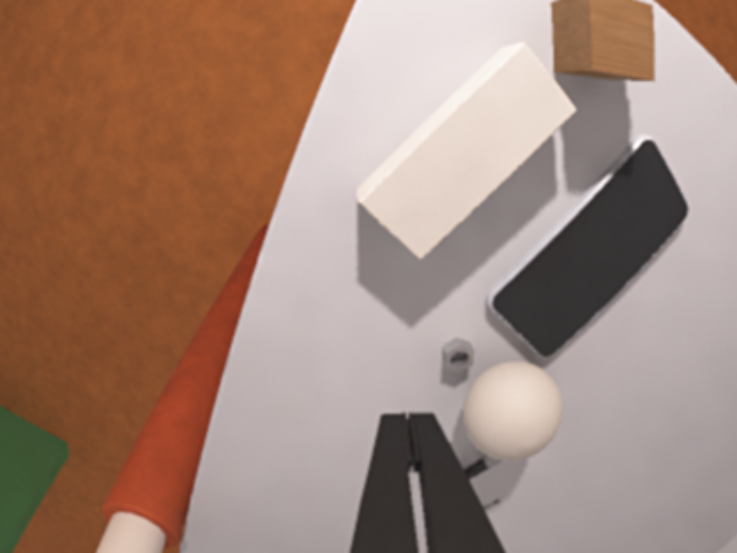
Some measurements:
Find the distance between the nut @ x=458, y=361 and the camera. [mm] 268 millimeters
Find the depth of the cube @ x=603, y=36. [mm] 152 millimeters
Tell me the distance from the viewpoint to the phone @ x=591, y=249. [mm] 234 millimeters
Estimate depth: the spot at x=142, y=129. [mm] 1010 millimeters
